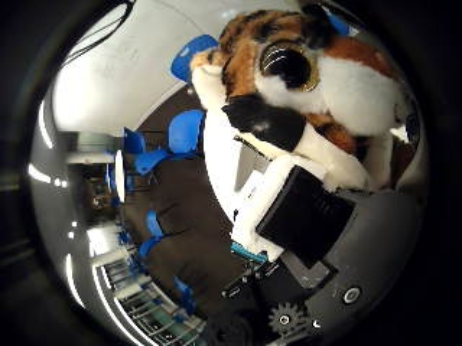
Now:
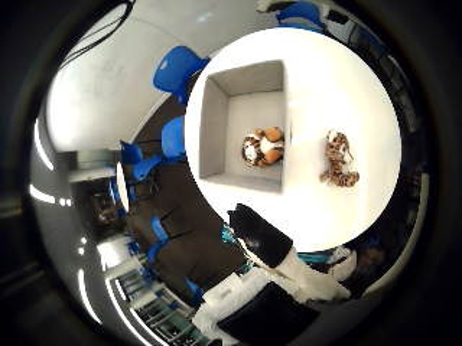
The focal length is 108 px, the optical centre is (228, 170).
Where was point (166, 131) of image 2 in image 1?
[175, 124]
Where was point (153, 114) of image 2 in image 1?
[163, 103]
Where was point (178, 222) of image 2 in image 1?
[174, 220]
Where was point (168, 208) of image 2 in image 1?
[165, 204]
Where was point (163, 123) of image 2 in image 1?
[173, 114]
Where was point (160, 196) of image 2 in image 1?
[159, 191]
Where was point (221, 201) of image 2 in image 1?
[242, 213]
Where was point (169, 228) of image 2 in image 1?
[164, 225]
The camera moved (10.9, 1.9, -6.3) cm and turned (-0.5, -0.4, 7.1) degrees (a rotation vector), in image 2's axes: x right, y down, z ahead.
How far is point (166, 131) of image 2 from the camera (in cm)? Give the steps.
Match in image 1: (175, 124)
Lens distortion: too large to triangulate
Depth ~ 109.5 cm
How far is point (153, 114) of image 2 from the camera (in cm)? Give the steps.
Match in image 1: (163, 103)
Lens distortion: too large to triangulate
Depth ~ 213.8 cm
